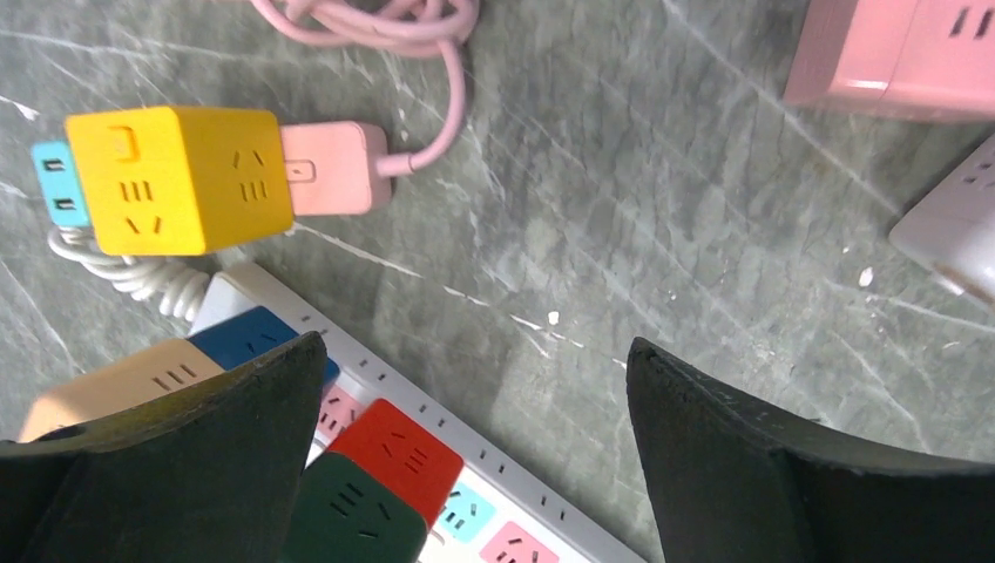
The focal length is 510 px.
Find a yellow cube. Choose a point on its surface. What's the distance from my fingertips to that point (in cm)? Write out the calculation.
Where the fingertips would meet: pixel (475, 344), depth ~ 14.9 cm
Yellow cube: pixel (181, 169), depth ~ 19.8 cm
Ahead = object depth - fingertip depth = 19.8 - 14.9 = 4.9 cm
Right of the fingertips ~ -11.8 cm
Down from the fingertips ~ -6.3 cm
Distance = sqrt(ahead**2 + right**2 + down**2) = sqrt(4.9**2 + (-11.8)**2 + (-6.3)**2) = 14.2 cm
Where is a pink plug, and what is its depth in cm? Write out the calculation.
Location: (333, 151)
Edge pixels: (333, 122), (340, 214)
Size in the image = sqrt((340 - 333)**2 + (214 - 122)**2) = 92 px
Physical size ~ 4.4 cm
Depth = focal length * physical size / size in the image = 510 * 4.4 / 92 = 24.4 cm
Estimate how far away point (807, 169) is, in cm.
21.8
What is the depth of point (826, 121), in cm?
21.2
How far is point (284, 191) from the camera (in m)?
0.25
